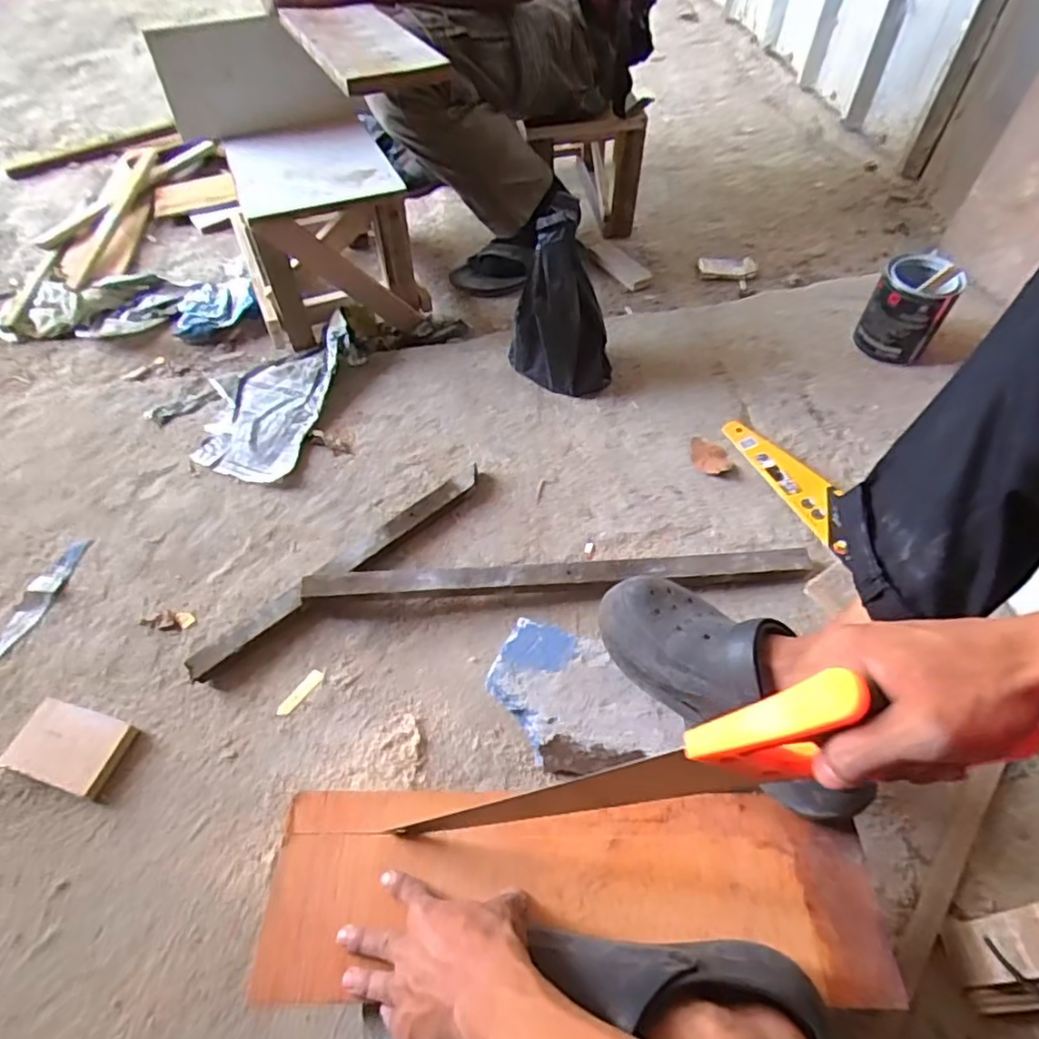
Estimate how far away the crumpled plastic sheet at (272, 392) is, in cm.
92.3
